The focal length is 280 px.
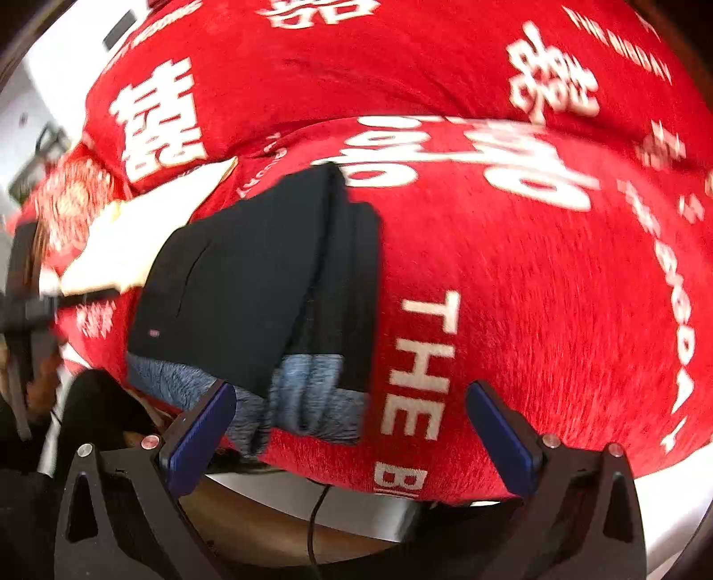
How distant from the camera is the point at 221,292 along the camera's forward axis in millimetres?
183

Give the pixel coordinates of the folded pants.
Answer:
[250,277]

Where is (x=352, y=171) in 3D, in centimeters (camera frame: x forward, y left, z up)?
(28.0, -0.2, 14.1)

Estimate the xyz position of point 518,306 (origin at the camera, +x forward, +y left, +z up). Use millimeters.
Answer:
(162, -112, -4)

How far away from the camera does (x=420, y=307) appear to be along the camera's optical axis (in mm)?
183

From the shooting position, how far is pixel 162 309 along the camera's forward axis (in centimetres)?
19.8

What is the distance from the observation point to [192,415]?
0.256ft

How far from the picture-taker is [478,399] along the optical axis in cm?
9.5

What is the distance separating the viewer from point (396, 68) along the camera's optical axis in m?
0.297

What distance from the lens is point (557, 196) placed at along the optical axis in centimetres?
19.0

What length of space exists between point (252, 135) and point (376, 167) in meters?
0.289

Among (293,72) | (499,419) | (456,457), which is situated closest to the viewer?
(499,419)

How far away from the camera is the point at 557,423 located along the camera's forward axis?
0.409 feet

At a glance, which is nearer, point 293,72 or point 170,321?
point 170,321

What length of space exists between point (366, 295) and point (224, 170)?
0.430m

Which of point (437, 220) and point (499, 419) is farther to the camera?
point (437, 220)

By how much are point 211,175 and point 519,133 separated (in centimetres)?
52.1

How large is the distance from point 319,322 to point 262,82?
1.387ft
